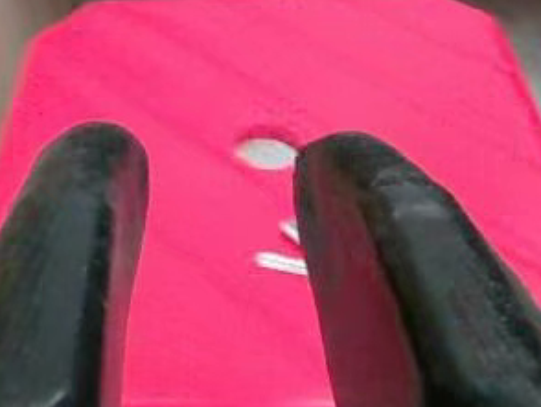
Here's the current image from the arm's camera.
What's the as-the-crow-flies distance from point <212, 389> to point <510, 140>?
A) 88.5 cm
B) 192.6 cm
C) 18.7 cm
D) 40.7 cm
C) 18.7 cm
What distance separates point <85, 70> from the camera?
A) 4.1 cm
B) 38.6 cm
C) 18.3 cm
D) 8.7 cm
B) 38.6 cm
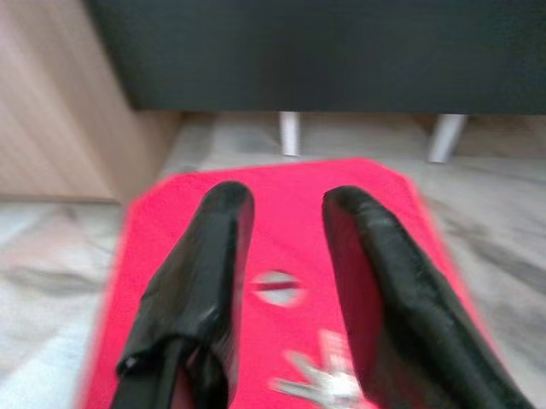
What's the as-the-crow-flies distance from the keys at <329, 384> to point <451, 168>?
A) 51.6 cm
B) 87.4 cm
B) 87.4 cm
What distance separates the keys at <329, 384> from the camera?
A) 5.2 cm
B) 8.2 cm
C) 20.4 cm
D) 12.9 cm
C) 20.4 cm
